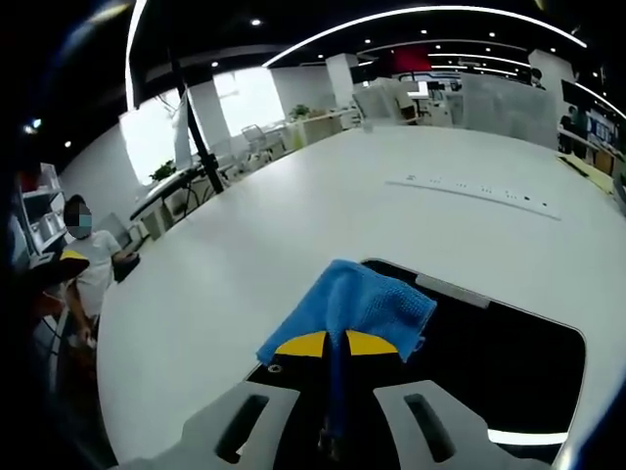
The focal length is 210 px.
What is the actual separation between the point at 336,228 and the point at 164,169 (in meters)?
2.653

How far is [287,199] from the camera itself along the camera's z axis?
358 millimetres

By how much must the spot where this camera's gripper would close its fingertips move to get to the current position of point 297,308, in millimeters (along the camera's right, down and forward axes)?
(-30, -7, 10)

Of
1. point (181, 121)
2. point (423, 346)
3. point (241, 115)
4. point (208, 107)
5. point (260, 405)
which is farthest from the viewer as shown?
point (241, 115)

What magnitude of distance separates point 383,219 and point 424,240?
2.36 inches

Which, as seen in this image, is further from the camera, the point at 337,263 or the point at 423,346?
the point at 337,263

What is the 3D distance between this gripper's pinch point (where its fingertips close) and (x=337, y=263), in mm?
44

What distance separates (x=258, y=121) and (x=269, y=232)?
4.957 meters

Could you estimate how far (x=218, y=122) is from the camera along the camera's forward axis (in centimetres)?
354.9

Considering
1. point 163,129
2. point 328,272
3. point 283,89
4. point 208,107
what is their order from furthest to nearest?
point 283,89, point 208,107, point 163,129, point 328,272

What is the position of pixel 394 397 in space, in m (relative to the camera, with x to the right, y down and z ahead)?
(0.023, 0.052, 0.051)

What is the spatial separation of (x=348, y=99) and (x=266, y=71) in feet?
7.761

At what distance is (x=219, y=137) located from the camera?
3679 mm

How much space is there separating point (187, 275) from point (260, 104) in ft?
16.906

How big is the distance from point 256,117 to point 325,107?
215.4 centimetres

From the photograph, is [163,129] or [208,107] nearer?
[163,129]

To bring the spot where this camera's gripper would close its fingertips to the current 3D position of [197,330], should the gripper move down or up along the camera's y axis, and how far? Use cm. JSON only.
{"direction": "down", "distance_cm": 3.6}

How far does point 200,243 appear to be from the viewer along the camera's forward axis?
31.6 cm

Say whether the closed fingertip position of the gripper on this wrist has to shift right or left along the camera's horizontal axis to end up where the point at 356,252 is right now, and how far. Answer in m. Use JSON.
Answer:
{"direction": "right", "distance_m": 0.020}

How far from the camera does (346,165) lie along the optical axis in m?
0.431

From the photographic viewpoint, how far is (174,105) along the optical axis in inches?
104.64

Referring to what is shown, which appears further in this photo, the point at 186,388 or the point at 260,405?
the point at 186,388

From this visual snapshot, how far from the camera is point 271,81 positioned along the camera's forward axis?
12.923 ft

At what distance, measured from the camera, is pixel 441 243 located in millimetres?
181

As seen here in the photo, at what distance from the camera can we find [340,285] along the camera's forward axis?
137 mm

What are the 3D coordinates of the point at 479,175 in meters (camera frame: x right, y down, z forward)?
(0.270, -0.111, 0.272)

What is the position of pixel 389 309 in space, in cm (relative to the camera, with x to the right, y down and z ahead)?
(3.7, 4.0, 10.9)
